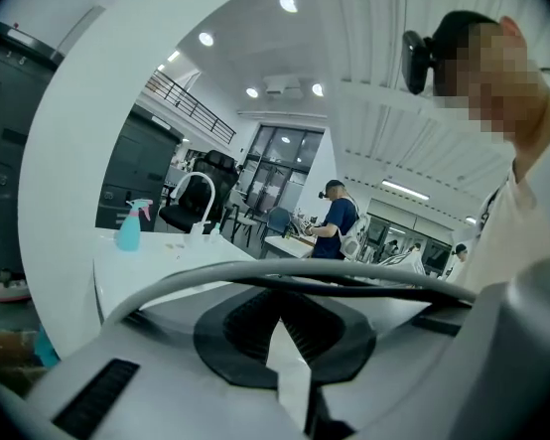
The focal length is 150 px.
1. Quick one: the curved faucet seen at (197, 235) or the surface at (386, 193), which is farther out from the camera?
Looks like the surface at (386, 193).
2. which one is more distant the surface at (369, 175) or the surface at (275, 88)
It's the surface at (275, 88).
3. The curved faucet seen at (197, 235) to the surface at (387, 231), how far (centimeters)? No need to be exact.
The distance is about 542 cm.
4. Can you tell how much farther the camera is from the surface at (384, 220) than from the surface at (211, 255) (centimeters)? No need to be exact.
Depth difference is 362 cm.
